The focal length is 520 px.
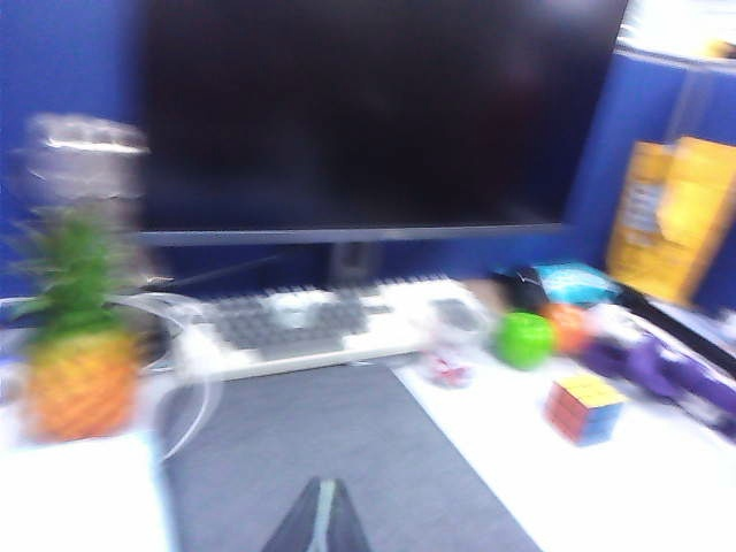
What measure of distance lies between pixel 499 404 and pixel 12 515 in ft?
1.59

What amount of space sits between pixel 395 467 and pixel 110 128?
0.44m

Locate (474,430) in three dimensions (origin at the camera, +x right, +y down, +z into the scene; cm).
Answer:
(10.7, 17.1, 58.2)

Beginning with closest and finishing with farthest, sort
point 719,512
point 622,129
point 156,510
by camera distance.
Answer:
1. point 156,510
2. point 719,512
3. point 622,129

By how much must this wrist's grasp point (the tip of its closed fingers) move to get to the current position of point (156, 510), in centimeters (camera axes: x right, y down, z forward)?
(-15.4, 13.4, 29.4)

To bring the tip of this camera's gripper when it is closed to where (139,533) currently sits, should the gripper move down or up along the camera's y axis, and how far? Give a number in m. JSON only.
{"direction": "down", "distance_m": 0.140}

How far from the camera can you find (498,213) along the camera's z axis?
2.424ft

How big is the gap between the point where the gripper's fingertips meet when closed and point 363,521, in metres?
0.37

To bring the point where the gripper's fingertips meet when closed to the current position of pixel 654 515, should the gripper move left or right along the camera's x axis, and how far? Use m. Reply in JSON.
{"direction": "right", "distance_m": 0.274}

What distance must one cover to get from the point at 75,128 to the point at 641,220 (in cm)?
86.6

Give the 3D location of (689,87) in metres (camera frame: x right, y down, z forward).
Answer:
(0.544, -0.331, 0.916)

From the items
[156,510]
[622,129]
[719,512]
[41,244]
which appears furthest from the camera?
[622,129]

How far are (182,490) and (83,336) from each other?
0.518 feet

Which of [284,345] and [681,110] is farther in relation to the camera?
[681,110]

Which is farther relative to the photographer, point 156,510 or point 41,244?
point 41,244

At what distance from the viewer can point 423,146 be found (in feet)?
2.10

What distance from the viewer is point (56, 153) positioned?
1.697ft

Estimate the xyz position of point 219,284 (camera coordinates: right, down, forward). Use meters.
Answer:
(-0.222, 0.010, 0.732)

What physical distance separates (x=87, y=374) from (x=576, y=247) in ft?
2.84

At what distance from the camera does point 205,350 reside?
0.60m

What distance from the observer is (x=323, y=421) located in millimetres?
526

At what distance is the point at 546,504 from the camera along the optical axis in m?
0.50

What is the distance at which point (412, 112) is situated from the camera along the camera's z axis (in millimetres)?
613

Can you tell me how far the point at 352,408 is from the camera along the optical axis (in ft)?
1.81

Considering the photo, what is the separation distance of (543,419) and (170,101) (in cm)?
52.9

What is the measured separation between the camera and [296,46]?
0.53m
